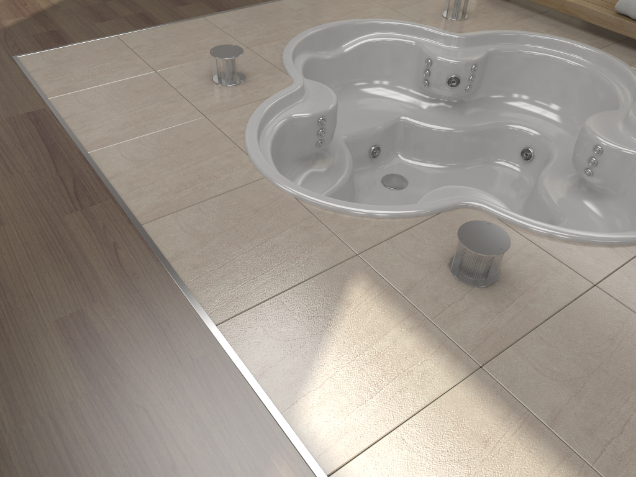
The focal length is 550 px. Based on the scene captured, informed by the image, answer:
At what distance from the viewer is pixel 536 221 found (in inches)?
71.2

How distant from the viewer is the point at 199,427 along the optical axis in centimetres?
126

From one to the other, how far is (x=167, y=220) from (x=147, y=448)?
2.57 ft

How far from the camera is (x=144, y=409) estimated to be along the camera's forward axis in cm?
129

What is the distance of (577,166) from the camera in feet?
8.22

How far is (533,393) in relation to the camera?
1.35 metres

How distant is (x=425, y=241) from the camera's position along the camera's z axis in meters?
1.75

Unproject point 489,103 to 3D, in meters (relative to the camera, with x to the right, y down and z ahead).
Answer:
(0.99, -0.78, 3.19)

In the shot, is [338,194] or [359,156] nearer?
[338,194]

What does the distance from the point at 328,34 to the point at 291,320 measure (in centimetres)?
204

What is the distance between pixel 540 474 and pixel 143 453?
2.85ft

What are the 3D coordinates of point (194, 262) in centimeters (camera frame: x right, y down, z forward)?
(-37, 7, 165)

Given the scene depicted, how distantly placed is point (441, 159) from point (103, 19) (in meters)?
2.03

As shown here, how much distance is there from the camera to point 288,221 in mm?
1805

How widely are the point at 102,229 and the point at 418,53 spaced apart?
2.07 meters

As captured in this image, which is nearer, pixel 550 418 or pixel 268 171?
pixel 550 418

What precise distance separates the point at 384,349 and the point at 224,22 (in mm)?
2305

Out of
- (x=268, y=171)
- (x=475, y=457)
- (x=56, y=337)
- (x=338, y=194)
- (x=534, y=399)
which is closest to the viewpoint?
(x=475, y=457)

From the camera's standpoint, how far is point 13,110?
2275mm

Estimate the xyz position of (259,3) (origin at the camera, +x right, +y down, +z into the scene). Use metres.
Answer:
(-0.35, -1.40, 3.27)

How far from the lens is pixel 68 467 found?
118cm

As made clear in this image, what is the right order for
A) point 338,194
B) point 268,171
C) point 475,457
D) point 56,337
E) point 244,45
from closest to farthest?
point 475,457
point 56,337
point 268,171
point 338,194
point 244,45
